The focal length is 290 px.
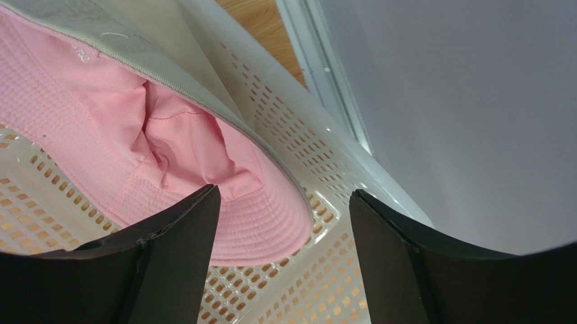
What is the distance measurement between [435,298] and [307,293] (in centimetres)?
25.3

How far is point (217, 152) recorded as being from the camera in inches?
10.10

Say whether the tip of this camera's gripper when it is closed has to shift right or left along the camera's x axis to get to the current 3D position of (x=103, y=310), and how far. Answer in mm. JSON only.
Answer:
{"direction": "left", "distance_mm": 38}

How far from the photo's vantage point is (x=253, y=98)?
8.77 inches

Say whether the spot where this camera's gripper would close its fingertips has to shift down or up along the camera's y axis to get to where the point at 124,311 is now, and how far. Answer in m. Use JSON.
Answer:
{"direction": "down", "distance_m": 0.018}

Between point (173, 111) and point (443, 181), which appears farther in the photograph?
point (443, 181)

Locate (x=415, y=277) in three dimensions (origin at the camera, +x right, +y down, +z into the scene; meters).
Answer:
(0.033, 0.029, 0.072)

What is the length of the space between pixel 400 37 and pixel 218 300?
12.21 inches

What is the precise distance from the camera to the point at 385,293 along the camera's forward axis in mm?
94

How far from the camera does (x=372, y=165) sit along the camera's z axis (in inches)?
7.31

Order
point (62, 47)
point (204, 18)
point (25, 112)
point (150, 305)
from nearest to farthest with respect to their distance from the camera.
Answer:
point (150, 305), point (204, 18), point (62, 47), point (25, 112)

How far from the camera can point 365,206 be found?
0.380 feet

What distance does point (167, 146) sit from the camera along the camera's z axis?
0.849 feet

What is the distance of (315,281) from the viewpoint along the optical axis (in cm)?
29.3

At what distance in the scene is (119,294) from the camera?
63 mm

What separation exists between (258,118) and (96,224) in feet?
0.635

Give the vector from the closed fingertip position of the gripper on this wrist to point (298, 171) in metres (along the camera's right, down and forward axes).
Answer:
(0.014, -0.007, 0.132)

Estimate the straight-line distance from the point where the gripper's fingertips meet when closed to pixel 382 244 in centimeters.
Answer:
6.4

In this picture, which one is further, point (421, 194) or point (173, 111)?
point (421, 194)

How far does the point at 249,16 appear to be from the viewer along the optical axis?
0.913ft

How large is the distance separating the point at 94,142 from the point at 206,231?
19.3 cm

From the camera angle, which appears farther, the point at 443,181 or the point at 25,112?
the point at 443,181

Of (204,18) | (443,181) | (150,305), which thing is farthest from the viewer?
(443,181)

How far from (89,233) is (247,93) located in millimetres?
208

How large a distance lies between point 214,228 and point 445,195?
0.238m

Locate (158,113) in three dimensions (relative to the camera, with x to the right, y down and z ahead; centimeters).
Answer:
(-11.0, -4.2, 25.2)

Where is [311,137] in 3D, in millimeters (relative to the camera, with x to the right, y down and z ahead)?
(19, -17, 205)
